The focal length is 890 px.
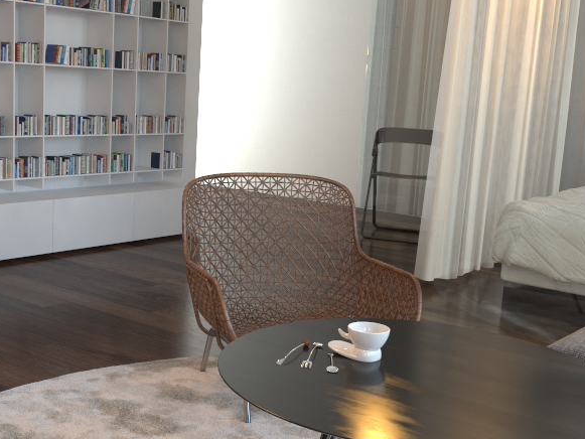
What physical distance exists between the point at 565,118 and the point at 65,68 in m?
3.12

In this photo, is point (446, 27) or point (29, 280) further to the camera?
point (29, 280)

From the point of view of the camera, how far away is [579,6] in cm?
342

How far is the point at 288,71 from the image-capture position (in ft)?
27.0

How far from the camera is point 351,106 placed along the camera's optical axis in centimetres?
787

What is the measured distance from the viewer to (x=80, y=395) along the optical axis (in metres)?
2.87

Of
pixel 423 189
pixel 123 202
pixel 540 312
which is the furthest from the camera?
pixel 123 202

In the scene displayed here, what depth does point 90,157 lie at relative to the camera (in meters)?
5.38

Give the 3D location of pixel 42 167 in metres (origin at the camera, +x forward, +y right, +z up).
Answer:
(5.06, -1.43, 0.30)

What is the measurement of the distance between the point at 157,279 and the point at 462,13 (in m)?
2.04

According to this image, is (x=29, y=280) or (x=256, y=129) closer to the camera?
(x=29, y=280)

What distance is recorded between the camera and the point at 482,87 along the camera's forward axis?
367 cm

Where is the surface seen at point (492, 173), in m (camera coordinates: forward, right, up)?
(3.67, 0.81, 0.18)

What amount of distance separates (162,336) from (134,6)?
2.65 m

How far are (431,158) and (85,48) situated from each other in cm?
240

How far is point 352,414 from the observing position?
1602 mm

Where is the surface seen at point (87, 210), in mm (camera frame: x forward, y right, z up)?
(5205, -1211, 50)

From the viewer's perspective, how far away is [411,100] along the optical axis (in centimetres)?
386

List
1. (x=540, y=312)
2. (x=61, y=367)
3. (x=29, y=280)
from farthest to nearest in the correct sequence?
(x=29, y=280)
(x=540, y=312)
(x=61, y=367)

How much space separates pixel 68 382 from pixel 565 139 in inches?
81.3

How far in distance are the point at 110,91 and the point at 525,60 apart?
2747mm

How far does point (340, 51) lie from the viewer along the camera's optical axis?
25.9 ft

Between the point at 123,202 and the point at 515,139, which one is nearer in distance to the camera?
the point at 515,139
